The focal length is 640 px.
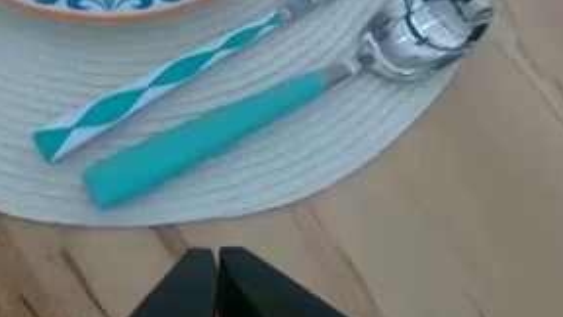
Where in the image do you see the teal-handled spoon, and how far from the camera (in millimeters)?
(276,112), 271 millimeters

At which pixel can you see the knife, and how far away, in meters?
(307, 0), 0.290 meters

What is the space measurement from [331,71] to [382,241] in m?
0.08

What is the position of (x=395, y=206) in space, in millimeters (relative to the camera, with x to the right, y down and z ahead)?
(48, 21, 291)

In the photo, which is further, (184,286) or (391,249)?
(391,249)

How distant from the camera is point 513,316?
0.981 ft

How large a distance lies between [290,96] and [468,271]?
0.360 ft

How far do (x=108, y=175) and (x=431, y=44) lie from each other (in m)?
0.15

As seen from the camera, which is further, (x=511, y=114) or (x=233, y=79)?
(x=511, y=114)

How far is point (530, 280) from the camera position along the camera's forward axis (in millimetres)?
304

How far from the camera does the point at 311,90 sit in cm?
27.7

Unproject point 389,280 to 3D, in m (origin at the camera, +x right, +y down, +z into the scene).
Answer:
(0.045, 0.053, 0.285)

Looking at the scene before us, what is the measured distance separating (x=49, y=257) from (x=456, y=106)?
19.3 cm

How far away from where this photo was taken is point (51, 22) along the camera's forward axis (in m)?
0.26

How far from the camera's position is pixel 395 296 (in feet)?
0.93

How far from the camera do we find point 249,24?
27.4 centimetres

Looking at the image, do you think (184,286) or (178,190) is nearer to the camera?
(184,286)

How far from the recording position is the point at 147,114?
26.2 centimetres

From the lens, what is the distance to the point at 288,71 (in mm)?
284
